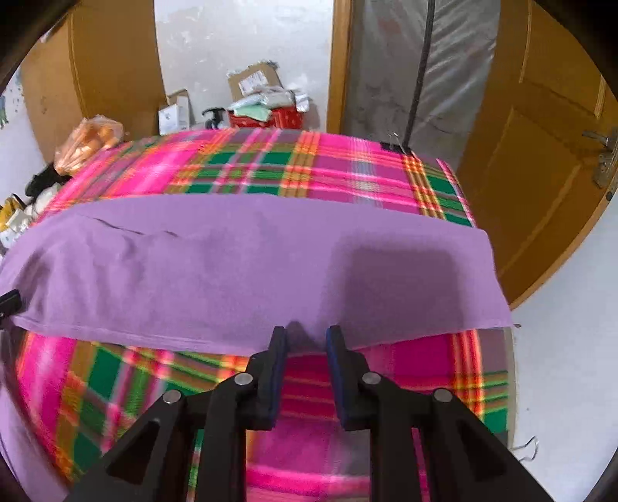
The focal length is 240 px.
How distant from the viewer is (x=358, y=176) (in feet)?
0.81

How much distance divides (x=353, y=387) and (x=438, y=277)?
125 mm

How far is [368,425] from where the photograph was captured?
6.8 cm

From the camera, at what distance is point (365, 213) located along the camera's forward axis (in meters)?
0.20

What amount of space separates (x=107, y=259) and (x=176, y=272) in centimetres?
9.0

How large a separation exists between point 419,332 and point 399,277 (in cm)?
4.3

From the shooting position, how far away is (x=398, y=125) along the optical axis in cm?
113.6

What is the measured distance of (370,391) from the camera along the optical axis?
0.07 metres

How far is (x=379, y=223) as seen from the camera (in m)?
0.19

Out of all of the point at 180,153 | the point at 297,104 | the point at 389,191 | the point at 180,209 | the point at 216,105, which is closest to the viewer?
the point at 180,209

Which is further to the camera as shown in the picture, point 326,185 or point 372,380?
point 326,185

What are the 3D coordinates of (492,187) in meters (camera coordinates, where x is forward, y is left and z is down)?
(0.769, -0.828, -0.374)

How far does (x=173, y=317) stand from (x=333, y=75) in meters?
1.12

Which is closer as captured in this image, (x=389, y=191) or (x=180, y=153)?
(x=389, y=191)

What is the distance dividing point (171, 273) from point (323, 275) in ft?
0.38

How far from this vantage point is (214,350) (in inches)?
5.25

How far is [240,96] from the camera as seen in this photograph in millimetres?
796

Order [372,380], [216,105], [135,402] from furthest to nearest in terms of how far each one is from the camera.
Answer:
[216,105], [135,402], [372,380]

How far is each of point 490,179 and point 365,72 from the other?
2.768 ft

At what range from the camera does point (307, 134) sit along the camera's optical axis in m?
0.31

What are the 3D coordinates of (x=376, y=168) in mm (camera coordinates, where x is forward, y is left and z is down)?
(260, -85, -125)

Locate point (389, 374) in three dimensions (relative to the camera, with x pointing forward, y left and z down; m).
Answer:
(0.128, -0.050, 0.062)

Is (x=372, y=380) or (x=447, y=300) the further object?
(x=447, y=300)
